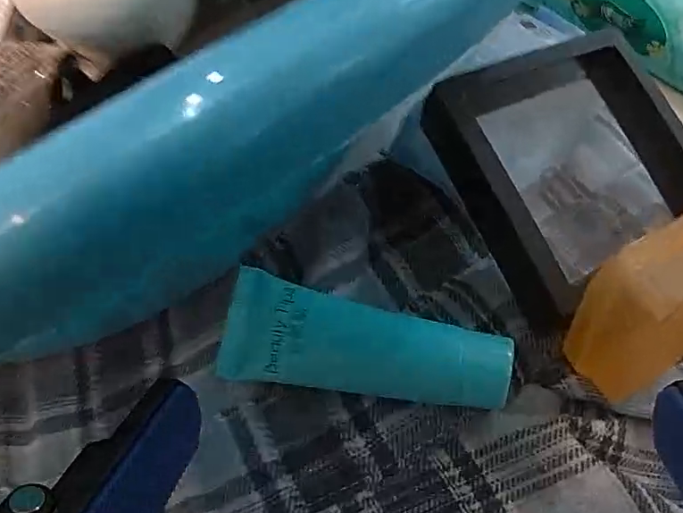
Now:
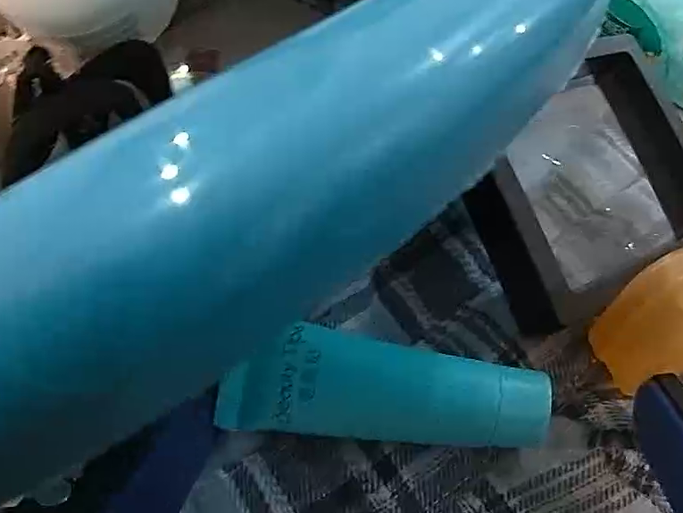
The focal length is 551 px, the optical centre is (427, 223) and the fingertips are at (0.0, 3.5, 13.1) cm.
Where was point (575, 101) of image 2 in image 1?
[569, 95]
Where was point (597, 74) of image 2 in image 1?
[588, 69]
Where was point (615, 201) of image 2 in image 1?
[611, 186]
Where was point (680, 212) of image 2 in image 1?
[678, 196]
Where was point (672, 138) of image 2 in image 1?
[664, 126]
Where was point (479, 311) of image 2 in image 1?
[464, 284]
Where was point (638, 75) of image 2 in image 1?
[625, 67]
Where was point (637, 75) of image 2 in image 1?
[624, 67]
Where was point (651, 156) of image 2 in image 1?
[644, 143]
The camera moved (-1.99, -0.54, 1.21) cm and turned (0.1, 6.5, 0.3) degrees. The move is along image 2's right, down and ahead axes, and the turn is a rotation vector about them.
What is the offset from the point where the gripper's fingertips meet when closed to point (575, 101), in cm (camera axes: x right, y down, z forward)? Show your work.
Same point in image 1: (569, 95)
Lens distortion: small
Without the rotation = (569, 95) rotated by (-0.1, -6.5, -0.3) degrees = (503, 98)
Parallax in x = 503 - 575 = -72 px
Pixels from centre = 503 - 427 = 76 px
Depth = (focal length · move right - pixels from centre · move ahead) / parallax = (551 · (-1.99) - 76 · 1.21) / (-72) = (-1096.49 - 91.96) / (-72) = -1188.45 / (-72) = 16.5 cm
Right of the camera ≈ 4.6 cm
Down from the camera ≈ -3.8 cm
Offset = (right, down, depth) - fingertips = (4.6, -3.8, 16.5) - (0.0, 3.5, 13.1) = (4.6, -7.3, 3.4) cm
Is that point where the fingertips would close? no
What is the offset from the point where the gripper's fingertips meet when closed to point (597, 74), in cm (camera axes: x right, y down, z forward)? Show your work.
Same point in image 1: (588, 69)
Lens distortion: small
Without the rotation = (588, 69) rotated by (-0.1, -6.5, -0.3) degrees = (521, 73)
Parallax in x = 521 - 597 = -76 px
Pixels from centre = 521 - 427 = 94 px
Depth = (focal length · move right - pixels from centre · move ahead) / parallax = (551 · (-1.99) - 94 · 1.21) / (-76) = (-1096.49 - 113.74) / (-76) = -1210.23 / (-76) = 15.9 cm
Right of the camera ≈ 5.2 cm
Down from the camera ≈ -4.6 cm
Offset = (right, down, depth) - fingertips = (5.2, -4.6, 15.9) - (0.0, 3.5, 13.1) = (5.2, -8.1, 2.8) cm
Is that point where the fingertips would close? no
